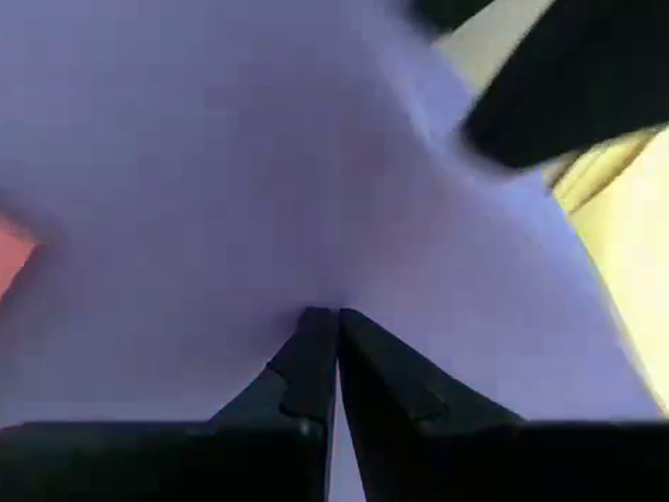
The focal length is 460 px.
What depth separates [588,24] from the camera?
6.5 centimetres

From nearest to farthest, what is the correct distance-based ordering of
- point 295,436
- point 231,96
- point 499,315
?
point 295,436
point 231,96
point 499,315

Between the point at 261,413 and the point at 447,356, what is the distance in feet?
0.256

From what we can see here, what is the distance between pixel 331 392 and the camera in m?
0.068

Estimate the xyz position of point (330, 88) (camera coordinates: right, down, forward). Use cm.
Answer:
(-0.1, -3.5, 9.9)

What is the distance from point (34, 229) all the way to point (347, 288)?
6.7 centimetres

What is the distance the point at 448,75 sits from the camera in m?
0.111

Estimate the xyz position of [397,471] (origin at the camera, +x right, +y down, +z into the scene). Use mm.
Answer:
(9, 31, 65)

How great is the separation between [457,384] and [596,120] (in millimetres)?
45

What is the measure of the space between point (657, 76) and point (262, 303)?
0.079 meters

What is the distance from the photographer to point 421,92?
0.108m

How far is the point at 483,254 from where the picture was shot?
0.124 metres

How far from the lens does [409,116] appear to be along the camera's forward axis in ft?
0.355

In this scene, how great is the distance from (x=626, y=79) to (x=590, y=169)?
7.3cm

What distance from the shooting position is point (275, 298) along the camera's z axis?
0.339 ft

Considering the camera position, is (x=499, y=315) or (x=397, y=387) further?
(x=499, y=315)

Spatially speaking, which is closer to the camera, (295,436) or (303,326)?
(295,436)

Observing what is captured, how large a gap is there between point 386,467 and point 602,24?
0.228 feet

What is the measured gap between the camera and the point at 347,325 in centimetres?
9.4

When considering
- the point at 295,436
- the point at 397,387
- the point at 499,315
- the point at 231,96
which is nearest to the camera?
the point at 295,436

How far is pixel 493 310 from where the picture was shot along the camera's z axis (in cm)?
12.8

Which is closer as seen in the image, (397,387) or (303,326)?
(397,387)

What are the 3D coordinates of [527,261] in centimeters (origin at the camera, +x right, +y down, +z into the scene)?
(5.3, 0.3, 13.0)
